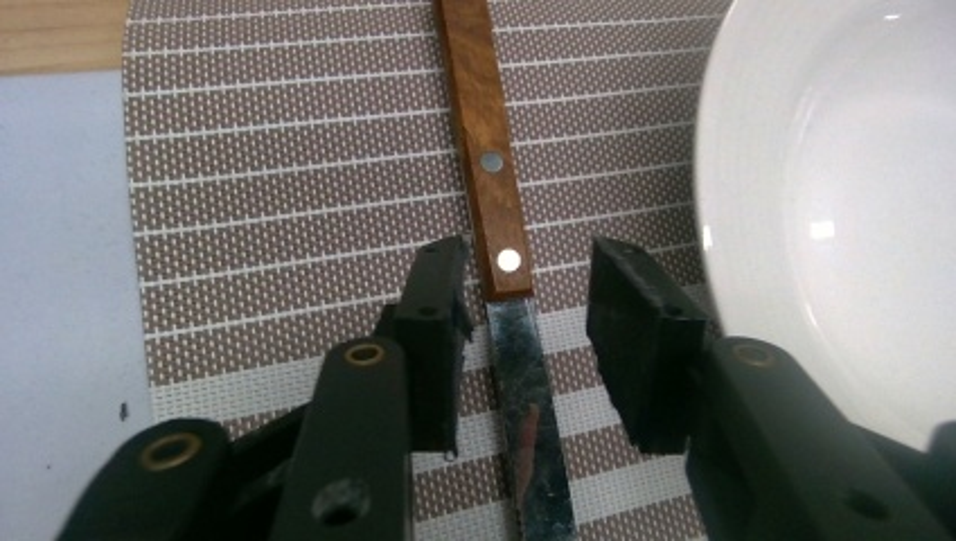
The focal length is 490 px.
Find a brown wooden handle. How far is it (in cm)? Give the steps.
Location: (479, 113)
Edge pixels: (461, 152), (508, 144)
Size in pixels = √((508 − 461)² + (152 − 144)²) = 48 px
True size ≈ 1.3 cm
Depth = focal length × true size ÷ size in pixels = 490 × 1.3 ÷ 48 = 13.3 cm
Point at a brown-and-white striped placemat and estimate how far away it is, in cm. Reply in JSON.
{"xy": [296, 174], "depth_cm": 13.6}
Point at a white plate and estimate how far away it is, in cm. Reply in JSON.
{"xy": [824, 185], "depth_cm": 15.4}
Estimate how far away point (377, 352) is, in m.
0.073
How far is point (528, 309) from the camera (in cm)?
13.5
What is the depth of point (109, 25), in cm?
14.0
